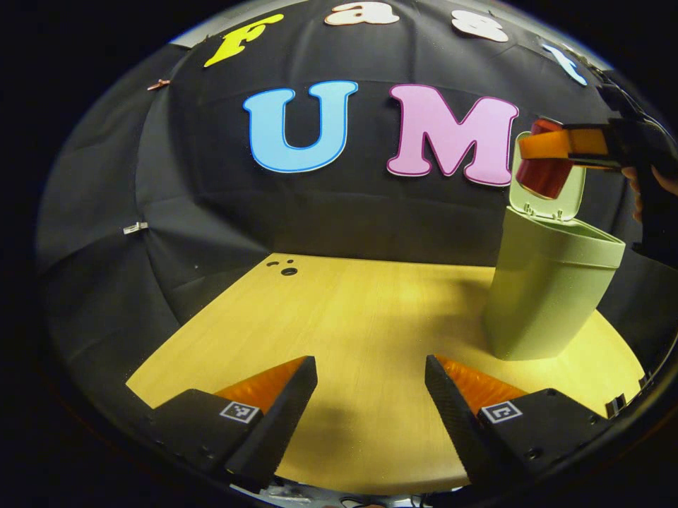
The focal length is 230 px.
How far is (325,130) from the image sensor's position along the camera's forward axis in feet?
1.70

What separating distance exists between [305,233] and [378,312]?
375 mm

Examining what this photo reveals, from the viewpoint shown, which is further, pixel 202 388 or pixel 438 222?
pixel 438 222

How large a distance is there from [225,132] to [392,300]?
766 mm

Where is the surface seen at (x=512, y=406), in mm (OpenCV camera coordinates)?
(71, 75, 53)

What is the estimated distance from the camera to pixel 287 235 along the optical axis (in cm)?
74.4

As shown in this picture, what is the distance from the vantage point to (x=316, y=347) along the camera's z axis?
0.41 metres

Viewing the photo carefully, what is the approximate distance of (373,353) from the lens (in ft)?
1.26

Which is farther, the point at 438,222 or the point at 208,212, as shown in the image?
the point at 208,212

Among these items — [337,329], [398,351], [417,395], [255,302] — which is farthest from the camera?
[255,302]

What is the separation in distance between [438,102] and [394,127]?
0.14 m

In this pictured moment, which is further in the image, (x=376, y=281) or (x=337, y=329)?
(x=376, y=281)

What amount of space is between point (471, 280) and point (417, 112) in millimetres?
568

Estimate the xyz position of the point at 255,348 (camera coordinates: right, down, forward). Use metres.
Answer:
(-0.175, 0.214, 0.399)

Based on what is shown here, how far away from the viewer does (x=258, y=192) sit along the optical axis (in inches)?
26.17

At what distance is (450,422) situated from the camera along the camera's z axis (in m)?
0.07

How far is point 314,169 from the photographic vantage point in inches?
23.18

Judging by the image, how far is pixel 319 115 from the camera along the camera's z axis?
49.7 centimetres

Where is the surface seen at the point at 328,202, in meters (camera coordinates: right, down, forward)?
(-0.032, -0.171, 0.641)

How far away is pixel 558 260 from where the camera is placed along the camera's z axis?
0.19 meters

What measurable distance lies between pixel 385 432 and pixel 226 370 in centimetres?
30.2

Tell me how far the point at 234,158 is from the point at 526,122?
0.86m

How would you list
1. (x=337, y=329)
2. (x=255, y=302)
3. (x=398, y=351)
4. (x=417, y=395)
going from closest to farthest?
(x=417, y=395), (x=398, y=351), (x=337, y=329), (x=255, y=302)
